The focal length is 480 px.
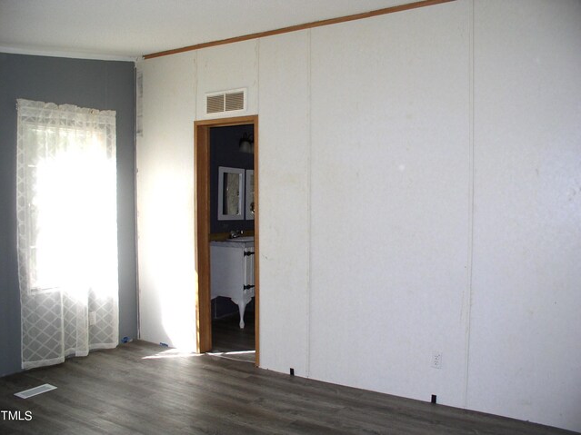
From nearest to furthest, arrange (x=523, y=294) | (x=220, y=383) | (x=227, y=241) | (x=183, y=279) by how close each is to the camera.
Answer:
(x=523, y=294), (x=220, y=383), (x=183, y=279), (x=227, y=241)

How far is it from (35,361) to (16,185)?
1.54 metres

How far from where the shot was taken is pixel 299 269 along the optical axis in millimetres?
4020

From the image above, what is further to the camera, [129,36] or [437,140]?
[129,36]

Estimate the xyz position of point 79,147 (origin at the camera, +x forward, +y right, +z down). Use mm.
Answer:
(4420, -1960, -650)

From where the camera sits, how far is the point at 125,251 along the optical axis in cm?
496

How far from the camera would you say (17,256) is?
4025mm

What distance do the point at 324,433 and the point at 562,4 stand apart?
3120 mm

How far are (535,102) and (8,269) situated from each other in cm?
425

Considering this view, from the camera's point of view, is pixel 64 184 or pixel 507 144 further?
pixel 64 184

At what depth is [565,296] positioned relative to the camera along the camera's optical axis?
3.06 meters

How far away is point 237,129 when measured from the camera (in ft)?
20.7

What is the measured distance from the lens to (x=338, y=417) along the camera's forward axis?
128 inches

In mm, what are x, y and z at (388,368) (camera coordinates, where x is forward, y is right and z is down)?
(3647, 752, 1157)

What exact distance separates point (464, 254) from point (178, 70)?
320cm

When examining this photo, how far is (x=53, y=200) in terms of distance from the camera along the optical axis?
4.24 m

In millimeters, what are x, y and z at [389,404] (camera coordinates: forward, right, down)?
(3458, 720, 1361)

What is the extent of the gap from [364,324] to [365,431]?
88cm

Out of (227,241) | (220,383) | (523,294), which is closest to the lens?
(523,294)

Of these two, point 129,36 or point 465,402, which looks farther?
point 129,36

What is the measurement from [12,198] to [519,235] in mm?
3993

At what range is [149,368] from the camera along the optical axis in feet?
13.9

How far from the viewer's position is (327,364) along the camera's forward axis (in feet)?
12.8
